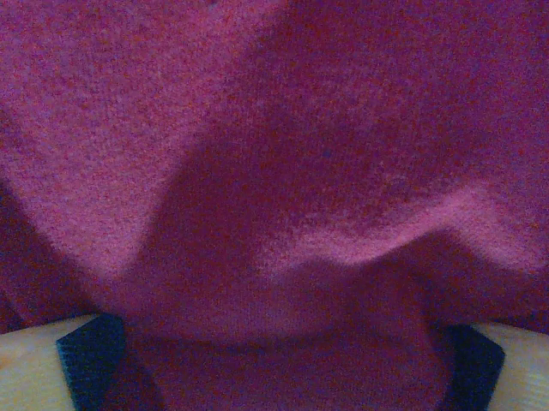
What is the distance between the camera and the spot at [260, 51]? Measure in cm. ~6.6 cm
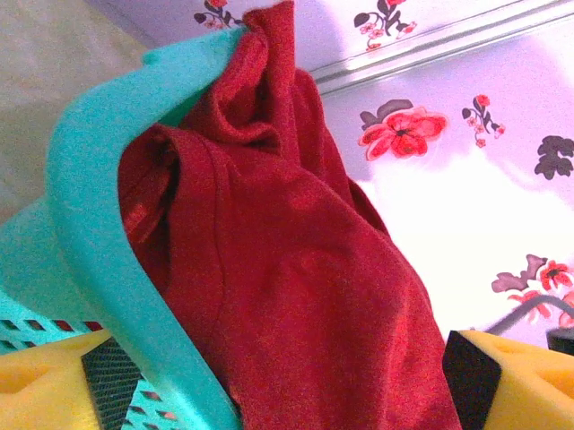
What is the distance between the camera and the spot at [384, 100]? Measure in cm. ~49.4 cm
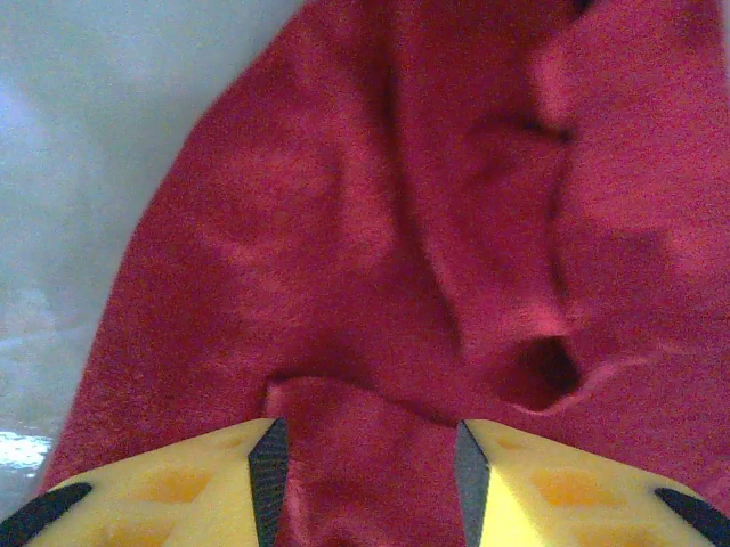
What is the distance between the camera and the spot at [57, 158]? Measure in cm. ~9.1 cm
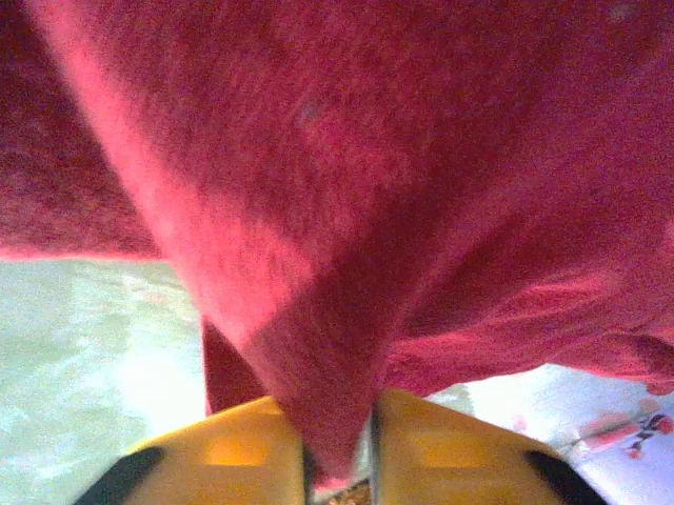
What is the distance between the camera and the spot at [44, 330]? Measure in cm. ~8.8 cm
